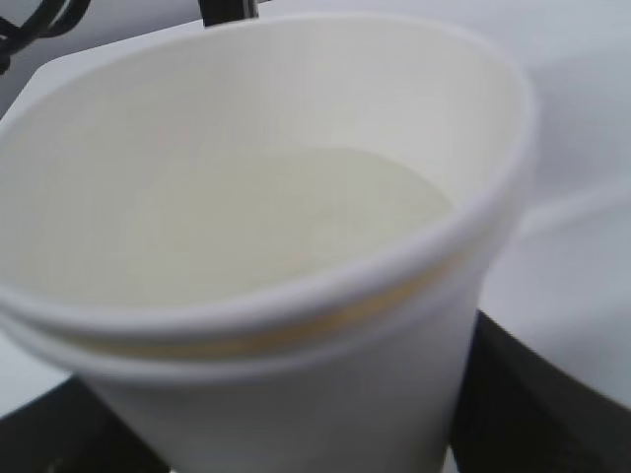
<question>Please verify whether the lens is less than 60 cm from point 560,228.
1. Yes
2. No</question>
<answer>1. Yes</answer>
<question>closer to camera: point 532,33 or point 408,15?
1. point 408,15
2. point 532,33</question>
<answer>2. point 532,33</answer>
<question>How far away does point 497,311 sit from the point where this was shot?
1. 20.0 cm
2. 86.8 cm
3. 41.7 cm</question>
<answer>1. 20.0 cm</answer>
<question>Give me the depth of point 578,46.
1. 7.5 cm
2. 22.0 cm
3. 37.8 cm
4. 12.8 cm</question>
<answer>3. 37.8 cm</answer>
